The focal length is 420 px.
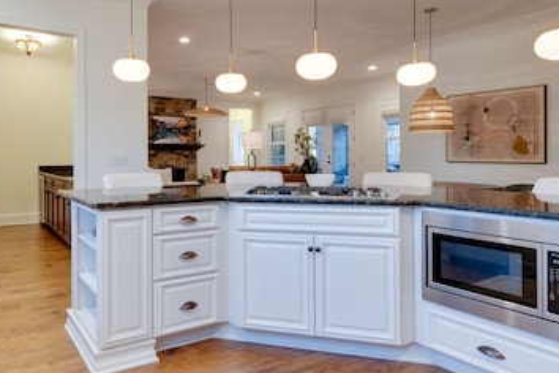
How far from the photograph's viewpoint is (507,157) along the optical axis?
567cm

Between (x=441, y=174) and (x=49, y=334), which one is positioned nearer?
(x=49, y=334)

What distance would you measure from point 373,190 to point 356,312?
0.75 metres

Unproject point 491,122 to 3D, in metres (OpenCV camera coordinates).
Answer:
(2.57, -0.83, 5.76)

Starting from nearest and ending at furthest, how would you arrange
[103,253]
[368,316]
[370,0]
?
1. [103,253]
2. [368,316]
3. [370,0]

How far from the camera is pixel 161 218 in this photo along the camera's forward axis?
2254mm

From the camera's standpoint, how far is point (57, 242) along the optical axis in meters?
4.87

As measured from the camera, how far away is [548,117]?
17.7 feet

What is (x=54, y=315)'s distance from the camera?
8.93ft

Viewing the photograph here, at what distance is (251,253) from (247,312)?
0.35 meters

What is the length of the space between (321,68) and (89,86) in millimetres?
2285

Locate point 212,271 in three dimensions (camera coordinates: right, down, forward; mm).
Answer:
(-419, 494, 2476)

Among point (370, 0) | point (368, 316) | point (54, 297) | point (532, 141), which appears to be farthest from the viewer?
point (532, 141)

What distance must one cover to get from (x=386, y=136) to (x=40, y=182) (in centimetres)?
659

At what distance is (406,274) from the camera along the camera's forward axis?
7.93 feet

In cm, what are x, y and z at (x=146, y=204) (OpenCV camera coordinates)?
(-73, 10, 216)

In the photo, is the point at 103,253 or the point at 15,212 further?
the point at 15,212

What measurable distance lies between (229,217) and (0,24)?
2.75 metres

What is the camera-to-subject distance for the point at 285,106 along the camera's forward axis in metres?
11.0

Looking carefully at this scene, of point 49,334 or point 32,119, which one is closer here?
point 49,334

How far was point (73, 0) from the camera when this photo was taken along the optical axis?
11.6ft

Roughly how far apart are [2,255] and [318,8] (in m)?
4.43

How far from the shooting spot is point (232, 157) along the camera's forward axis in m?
11.6
